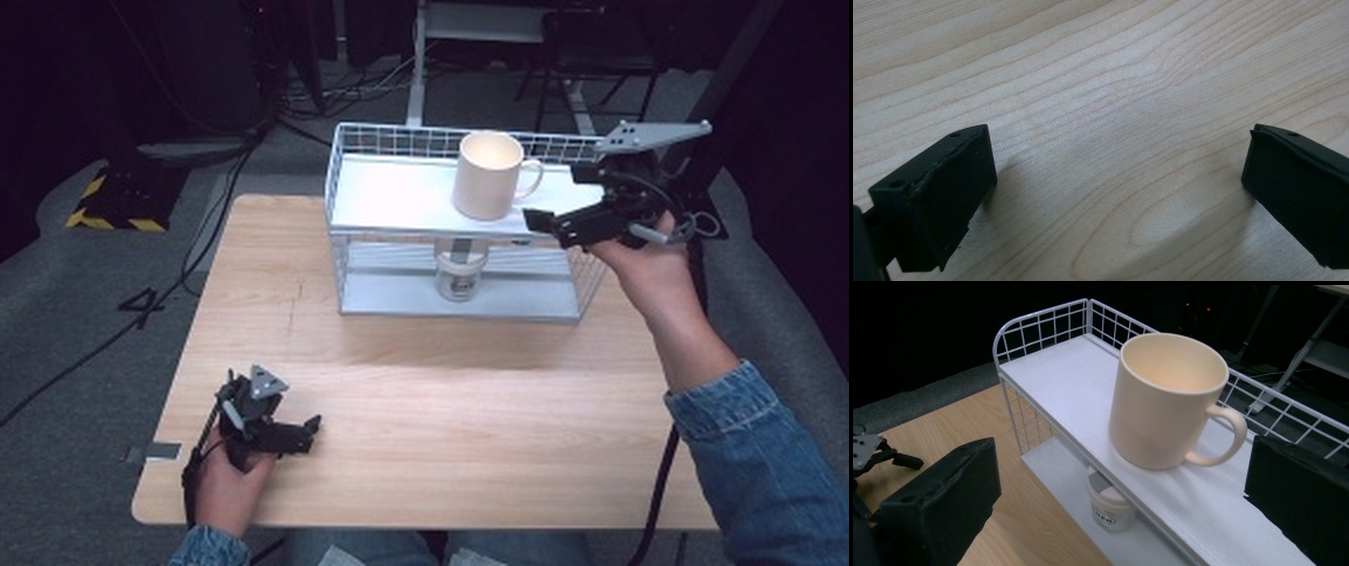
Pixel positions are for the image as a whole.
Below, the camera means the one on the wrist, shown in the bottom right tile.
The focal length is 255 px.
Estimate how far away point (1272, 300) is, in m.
1.626
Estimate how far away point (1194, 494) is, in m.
0.214
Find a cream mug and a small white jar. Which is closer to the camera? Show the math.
Cream mug: at (1165, 402), depth ~ 16.7 cm
Small white jar: at (1107, 504), depth ~ 29.2 cm
Depths: 16.7 < 29.2
Answer: cream mug
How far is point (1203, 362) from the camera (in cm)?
21.0
